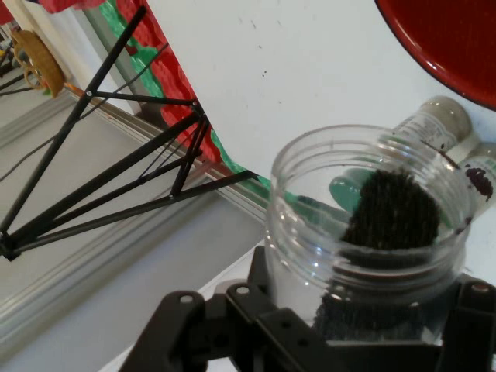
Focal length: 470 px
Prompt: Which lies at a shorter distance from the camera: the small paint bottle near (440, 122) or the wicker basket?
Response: the small paint bottle

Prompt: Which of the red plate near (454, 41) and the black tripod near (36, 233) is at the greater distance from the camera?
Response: the black tripod

